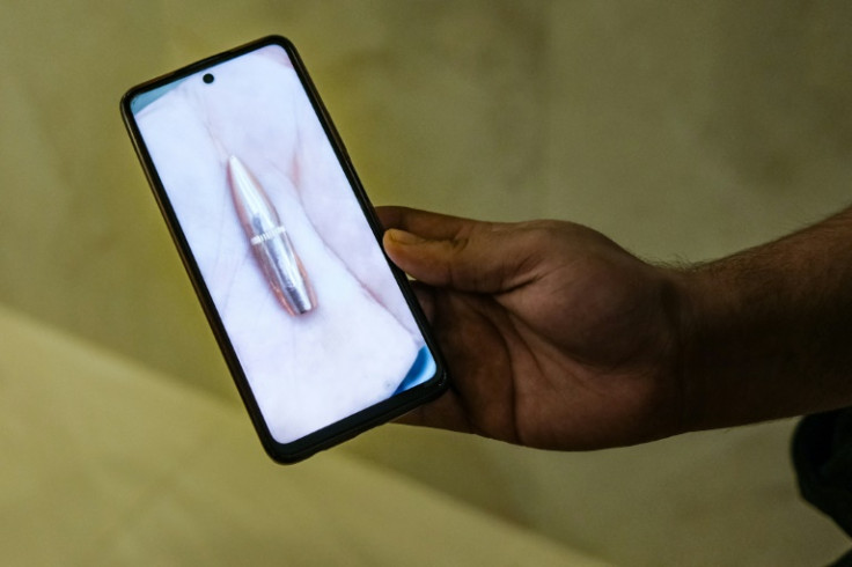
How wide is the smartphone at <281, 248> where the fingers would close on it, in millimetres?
78

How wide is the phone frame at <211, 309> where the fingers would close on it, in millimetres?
78

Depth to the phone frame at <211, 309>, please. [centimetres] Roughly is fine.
55

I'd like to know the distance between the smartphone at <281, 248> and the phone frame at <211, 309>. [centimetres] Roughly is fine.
4

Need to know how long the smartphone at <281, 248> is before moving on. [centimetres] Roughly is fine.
16

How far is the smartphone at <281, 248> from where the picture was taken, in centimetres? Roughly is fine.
56

